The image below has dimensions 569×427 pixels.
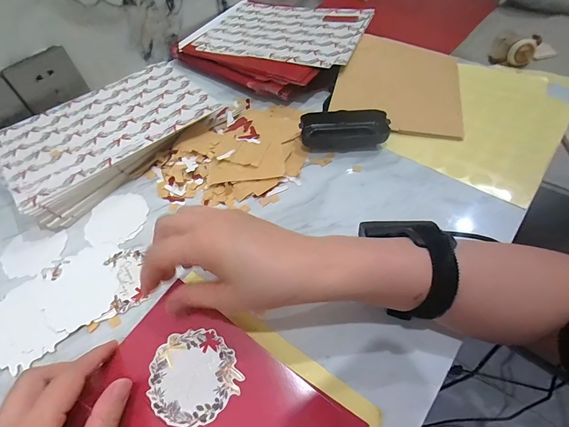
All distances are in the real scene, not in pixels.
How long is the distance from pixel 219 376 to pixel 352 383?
0.106 metres

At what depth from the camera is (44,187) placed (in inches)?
14.25

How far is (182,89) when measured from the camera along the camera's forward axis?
46.2 cm

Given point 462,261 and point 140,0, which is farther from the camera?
point 140,0

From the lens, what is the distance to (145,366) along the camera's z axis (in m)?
0.263

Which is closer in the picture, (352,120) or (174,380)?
(174,380)

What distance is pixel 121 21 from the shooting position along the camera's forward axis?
0.500 m

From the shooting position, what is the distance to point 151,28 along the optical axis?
0.538m

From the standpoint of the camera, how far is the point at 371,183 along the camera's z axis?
1.271ft

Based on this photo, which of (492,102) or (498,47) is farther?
(498,47)

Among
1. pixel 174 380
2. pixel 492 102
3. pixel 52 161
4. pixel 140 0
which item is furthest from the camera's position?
pixel 140 0

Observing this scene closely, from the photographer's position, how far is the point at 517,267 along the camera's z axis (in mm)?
262

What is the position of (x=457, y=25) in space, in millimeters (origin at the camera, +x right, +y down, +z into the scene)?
(387, -420, 729)

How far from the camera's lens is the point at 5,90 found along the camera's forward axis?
0.426 m

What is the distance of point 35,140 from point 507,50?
1123 mm

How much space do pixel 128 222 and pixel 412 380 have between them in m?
0.332

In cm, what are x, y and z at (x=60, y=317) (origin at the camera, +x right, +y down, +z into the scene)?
(-21.3, 9.9, 30.7)

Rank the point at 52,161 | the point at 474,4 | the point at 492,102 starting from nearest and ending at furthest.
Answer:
1. the point at 52,161
2. the point at 492,102
3. the point at 474,4

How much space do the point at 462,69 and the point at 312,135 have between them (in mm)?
275

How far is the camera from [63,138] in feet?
1.360

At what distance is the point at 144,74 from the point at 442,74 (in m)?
0.463

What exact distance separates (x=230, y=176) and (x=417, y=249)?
9.21 inches

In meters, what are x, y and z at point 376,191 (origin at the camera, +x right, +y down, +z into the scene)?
(0.108, -0.026, 0.380)
